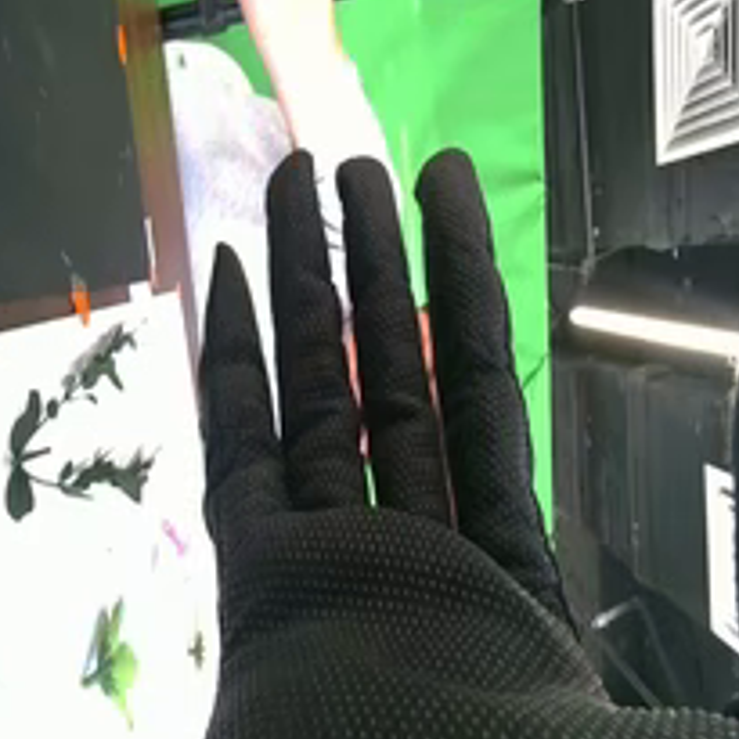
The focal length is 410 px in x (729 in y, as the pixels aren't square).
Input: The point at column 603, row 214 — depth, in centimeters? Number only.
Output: 183.2
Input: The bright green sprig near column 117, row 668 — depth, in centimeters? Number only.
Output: 20.9
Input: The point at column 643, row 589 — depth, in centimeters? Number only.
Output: 191.0
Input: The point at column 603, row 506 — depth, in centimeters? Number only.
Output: 202.9
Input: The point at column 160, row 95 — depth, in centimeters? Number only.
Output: 40.3
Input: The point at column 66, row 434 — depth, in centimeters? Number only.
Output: 21.0
